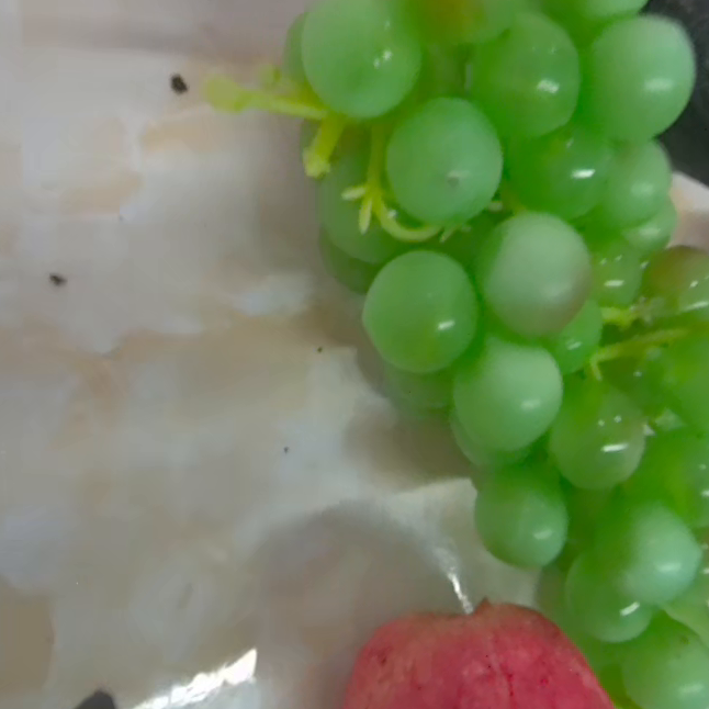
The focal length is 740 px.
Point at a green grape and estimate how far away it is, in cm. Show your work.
Position in the image: (530, 299)
Edges: (491, 314), (577, 236)
Size in pixels = √((577 − 491)² + (314 − 236)²) = 116 px
True size ≈ 1.8 cm
Distance from the camera = focal length × true size ÷ size in pixels = 740 × 1.8 ÷ 116 = 11.5 cm
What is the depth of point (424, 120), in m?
0.111
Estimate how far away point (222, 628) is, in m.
0.145
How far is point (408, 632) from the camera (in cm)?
13.7
